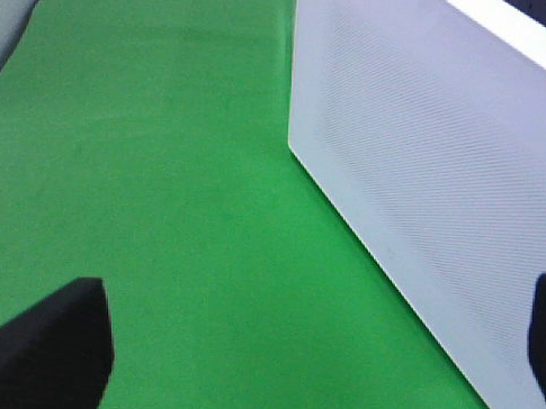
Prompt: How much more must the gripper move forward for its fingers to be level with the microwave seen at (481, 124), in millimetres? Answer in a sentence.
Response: Along where the gripper points, the separation between its tips and the microwave seen at (481, 124) is 175 mm.

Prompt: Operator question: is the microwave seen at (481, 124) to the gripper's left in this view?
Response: no

